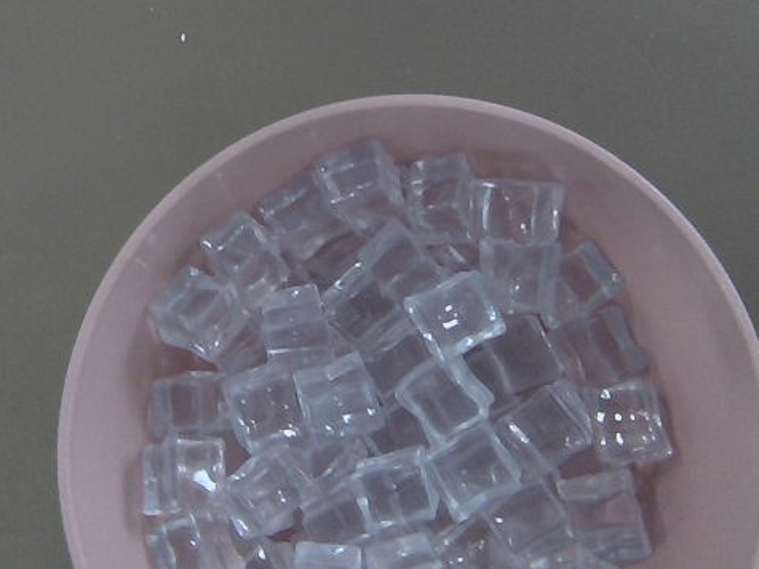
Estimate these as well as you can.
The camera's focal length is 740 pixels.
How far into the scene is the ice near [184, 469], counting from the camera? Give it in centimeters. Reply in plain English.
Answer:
The ice near [184, 469] lies at roughly 24.4 cm from the camera.
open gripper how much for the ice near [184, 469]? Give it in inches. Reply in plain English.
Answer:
The ice near [184, 469] measures 1.0 in across.
